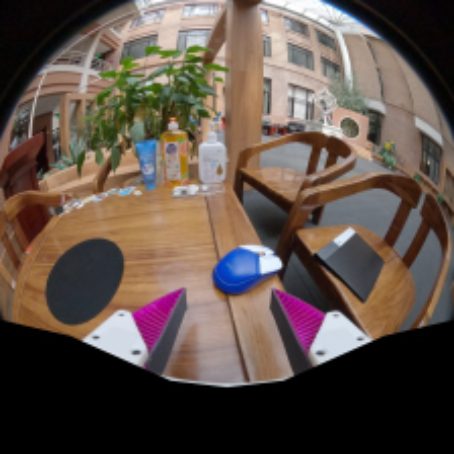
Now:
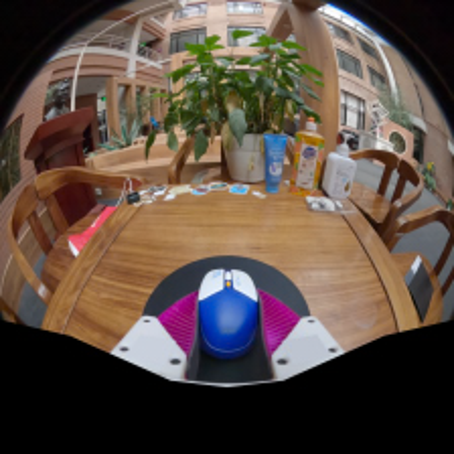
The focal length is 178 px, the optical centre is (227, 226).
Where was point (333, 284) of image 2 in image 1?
[155, 252]
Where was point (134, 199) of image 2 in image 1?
[59, 212]
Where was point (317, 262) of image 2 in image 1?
[151, 237]
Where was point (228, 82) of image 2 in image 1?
[134, 98]
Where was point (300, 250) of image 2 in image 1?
[143, 229]
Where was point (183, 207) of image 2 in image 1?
[84, 212]
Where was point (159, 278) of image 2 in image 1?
[59, 257]
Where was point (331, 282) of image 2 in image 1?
[155, 251]
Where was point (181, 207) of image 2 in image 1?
[83, 212]
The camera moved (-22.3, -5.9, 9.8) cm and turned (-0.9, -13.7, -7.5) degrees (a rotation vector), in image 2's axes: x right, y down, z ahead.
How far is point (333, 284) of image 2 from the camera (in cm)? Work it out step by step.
In image 1: (155, 252)
Lens distortion: too large to triangulate
Estimated depth ≈ 22.7 cm
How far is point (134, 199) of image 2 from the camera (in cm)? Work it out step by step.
In image 1: (59, 212)
Lens distortion: too large to triangulate
Estimated depth ≈ 44.0 cm
